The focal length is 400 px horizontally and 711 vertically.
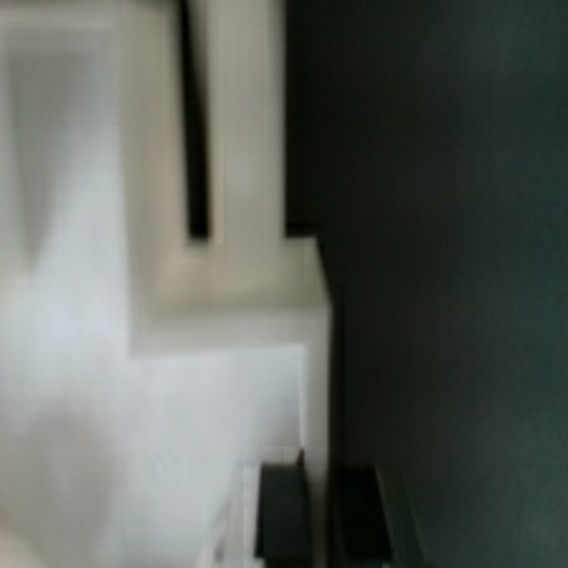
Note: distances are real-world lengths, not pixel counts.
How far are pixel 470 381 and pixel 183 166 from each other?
0.270 feet

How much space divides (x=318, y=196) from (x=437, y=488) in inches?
2.29

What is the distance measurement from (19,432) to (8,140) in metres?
0.05

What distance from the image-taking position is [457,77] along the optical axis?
95 mm

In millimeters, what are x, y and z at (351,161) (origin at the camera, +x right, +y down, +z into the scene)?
(15, -16, 97)

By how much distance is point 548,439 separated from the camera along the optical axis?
4.40 inches

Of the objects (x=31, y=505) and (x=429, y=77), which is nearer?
(x=429, y=77)

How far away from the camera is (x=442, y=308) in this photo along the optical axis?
104 mm

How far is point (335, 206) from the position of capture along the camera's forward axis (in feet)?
0.32

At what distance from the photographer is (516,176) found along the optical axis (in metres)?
0.10

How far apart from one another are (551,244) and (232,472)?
92 mm

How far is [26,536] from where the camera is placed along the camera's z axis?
0.387ft

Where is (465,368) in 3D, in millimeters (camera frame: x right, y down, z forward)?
(47, 13, 107)

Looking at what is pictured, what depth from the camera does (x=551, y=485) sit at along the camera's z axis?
0.11 metres

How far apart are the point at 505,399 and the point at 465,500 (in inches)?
0.78

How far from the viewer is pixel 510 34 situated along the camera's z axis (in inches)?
3.68

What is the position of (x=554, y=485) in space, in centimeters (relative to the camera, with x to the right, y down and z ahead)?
(7.6, 3.3, 11.4)

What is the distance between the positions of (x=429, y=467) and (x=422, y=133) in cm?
5.2

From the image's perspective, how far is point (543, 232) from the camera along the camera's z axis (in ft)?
0.33

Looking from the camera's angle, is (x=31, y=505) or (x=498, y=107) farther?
(x=31, y=505)
